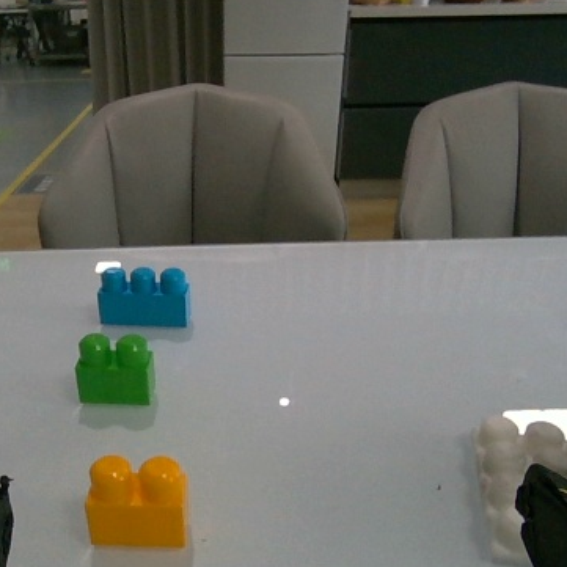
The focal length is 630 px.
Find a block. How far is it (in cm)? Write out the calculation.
Position in the image: (134, 508)
Edges: (87, 501), (186, 501)
Size in the image = 186 - 87 = 99 px
Actual size ≈ 6.4 cm
Depth = focal length · actual size / size in the image = 630 · 6.4 / 99 = 40.7 cm
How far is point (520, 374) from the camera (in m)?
0.587
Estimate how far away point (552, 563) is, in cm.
9.0
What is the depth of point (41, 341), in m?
0.666
